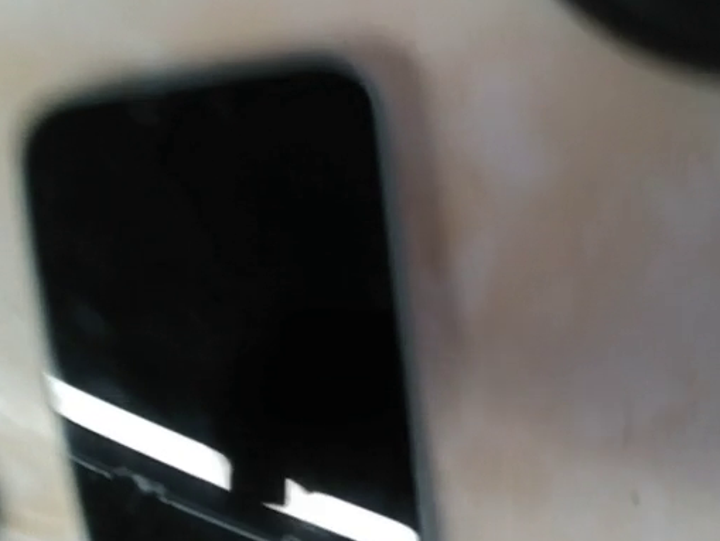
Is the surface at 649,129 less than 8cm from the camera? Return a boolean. False
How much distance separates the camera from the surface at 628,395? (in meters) Approximately 0.135m
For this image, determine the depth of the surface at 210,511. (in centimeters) Approximately 14.0cm
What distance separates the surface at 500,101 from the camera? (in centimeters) Approximately 13.1cm
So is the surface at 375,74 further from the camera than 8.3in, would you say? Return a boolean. False
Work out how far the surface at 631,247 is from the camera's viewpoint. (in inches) Approximately 5.2in
